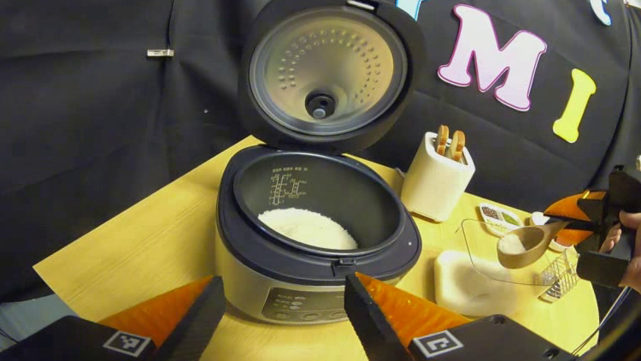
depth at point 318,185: 0.415 m
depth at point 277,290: 0.217 m
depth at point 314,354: 0.262 m
